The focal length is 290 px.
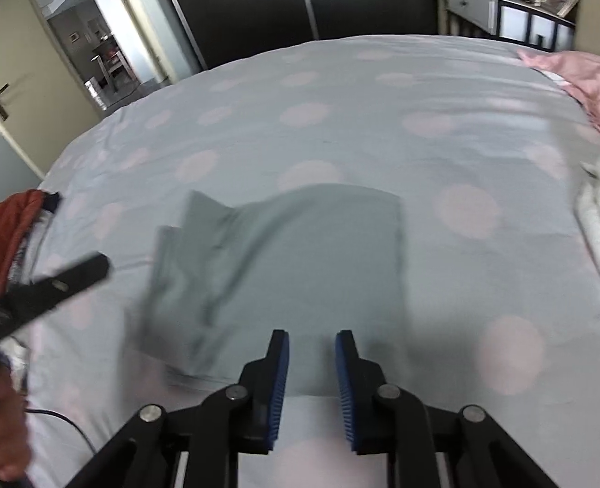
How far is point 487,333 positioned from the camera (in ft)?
0.639

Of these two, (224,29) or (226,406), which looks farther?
(224,29)

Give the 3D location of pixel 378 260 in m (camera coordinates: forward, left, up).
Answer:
(0.250, -0.071, -0.014)

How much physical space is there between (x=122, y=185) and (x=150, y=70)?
2485mm

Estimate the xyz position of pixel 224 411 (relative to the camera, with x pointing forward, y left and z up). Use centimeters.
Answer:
(6.7, 2.2, -4.6)

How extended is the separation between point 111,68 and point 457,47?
13.120 ft

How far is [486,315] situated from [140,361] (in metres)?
0.346

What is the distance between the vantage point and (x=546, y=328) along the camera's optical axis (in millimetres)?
178

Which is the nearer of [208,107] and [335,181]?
[335,181]

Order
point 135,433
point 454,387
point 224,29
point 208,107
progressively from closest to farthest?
point 135,433 < point 454,387 < point 208,107 < point 224,29

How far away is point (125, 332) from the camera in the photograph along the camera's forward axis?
0.276 m

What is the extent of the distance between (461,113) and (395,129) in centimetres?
11.6

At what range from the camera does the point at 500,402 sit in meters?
0.161

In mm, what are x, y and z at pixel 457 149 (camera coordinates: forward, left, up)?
(307, -196, 124)

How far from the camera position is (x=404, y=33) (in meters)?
1.154

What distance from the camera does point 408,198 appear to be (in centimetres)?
28.4

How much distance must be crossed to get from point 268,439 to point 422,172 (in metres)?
0.310

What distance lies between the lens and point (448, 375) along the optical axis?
0.614ft

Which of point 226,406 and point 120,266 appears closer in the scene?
point 226,406

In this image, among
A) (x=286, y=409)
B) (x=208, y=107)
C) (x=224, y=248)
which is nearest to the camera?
(x=286, y=409)

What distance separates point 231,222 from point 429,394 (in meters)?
0.248

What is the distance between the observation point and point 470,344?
195mm

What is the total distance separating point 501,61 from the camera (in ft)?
1.403
